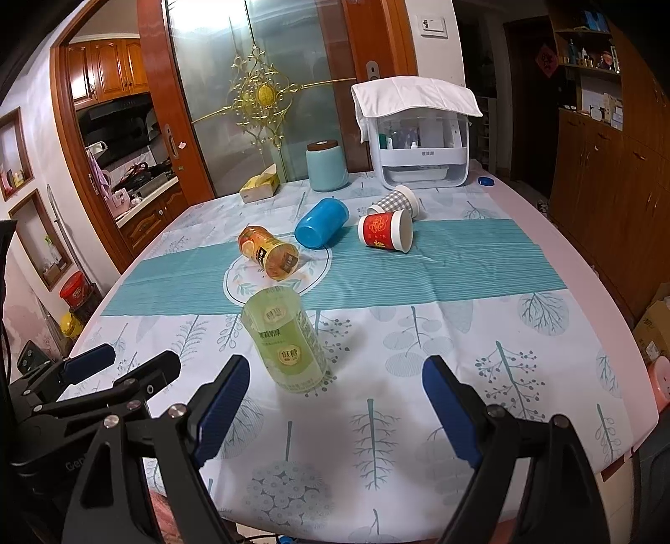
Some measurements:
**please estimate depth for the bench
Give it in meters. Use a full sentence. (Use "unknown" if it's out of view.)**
unknown

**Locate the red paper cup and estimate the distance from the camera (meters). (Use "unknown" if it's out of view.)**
column 385, row 230, 0.385 meters

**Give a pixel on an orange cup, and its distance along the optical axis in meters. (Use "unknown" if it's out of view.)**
column 270, row 252, 0.373 meters

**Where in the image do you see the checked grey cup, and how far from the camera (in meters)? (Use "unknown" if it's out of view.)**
column 396, row 202, 0.442 meters

